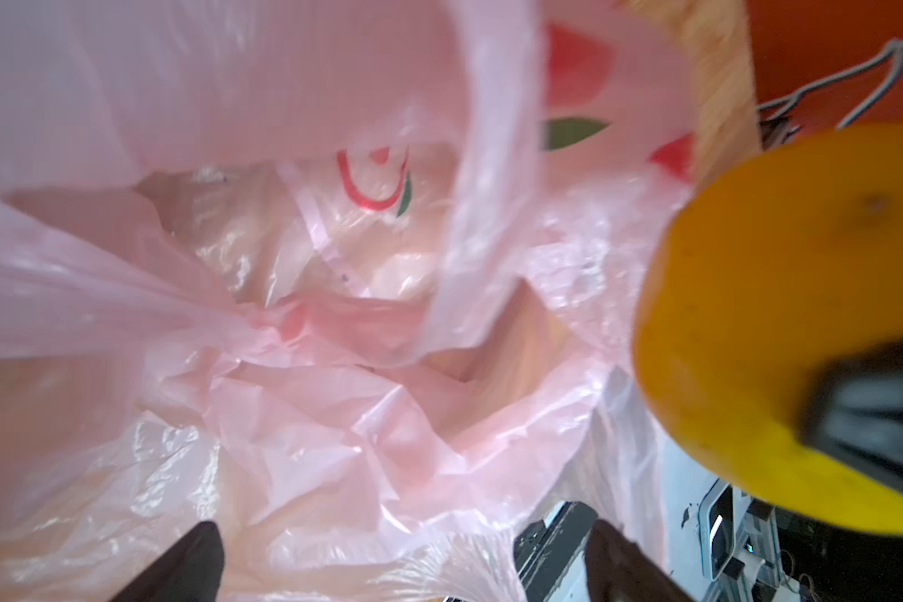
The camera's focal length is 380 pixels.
1. State the gripper-frame displacement from the fingertips to the yellow fruit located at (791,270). (in meters) Roughly is fine. Number only. Use signs: + is right and up and forward.
0.07, 0.07, 0.00
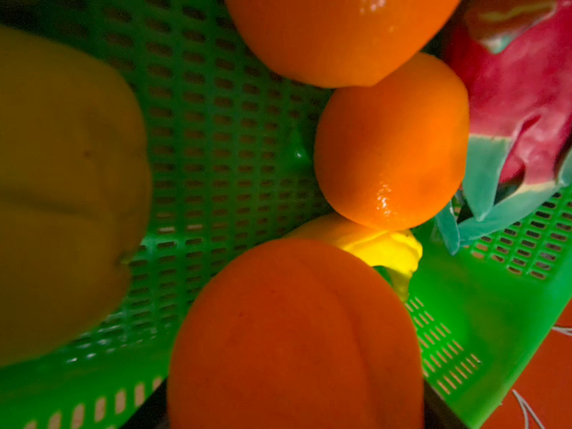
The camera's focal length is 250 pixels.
2. State the gripper-frame displacement from the fingertips to the large orange located at (330,43). (in meters) Roughly is fine. Number only. Count right and up and forward as positive.
0.01, 0.10, 0.01
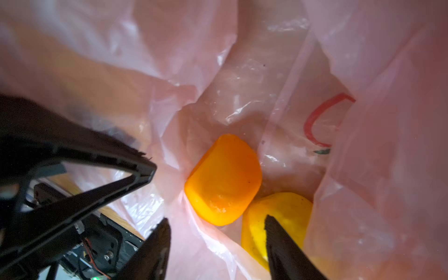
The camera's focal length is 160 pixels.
3. State the gripper-frame displacement from the fingertips to the orange located at (223,183). (in meters) Roughly is fine. Number only. Positive means right and up and forward.
0.00, 0.00, 0.03
